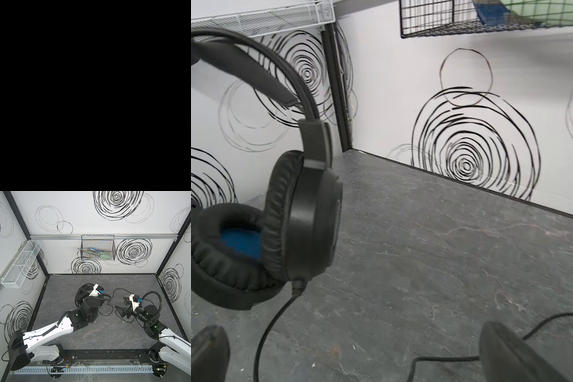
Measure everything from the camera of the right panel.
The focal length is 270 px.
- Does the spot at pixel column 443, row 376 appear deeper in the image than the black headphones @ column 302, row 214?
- yep
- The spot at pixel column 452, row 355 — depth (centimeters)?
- Around 34 centimeters.
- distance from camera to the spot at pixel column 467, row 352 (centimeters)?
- The depth is 34 centimeters.
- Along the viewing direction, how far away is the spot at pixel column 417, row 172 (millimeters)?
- Maybe 715 millimeters.
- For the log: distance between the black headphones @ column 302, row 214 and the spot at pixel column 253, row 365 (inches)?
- Straight line: 10 inches.
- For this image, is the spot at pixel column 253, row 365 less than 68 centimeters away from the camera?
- yep
